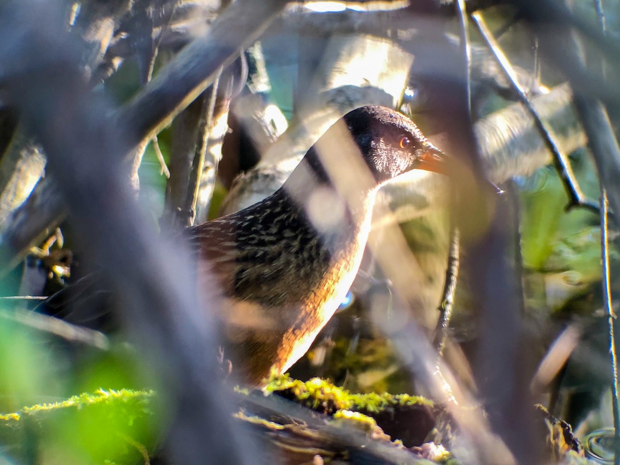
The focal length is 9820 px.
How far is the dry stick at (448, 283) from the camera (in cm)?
382.0
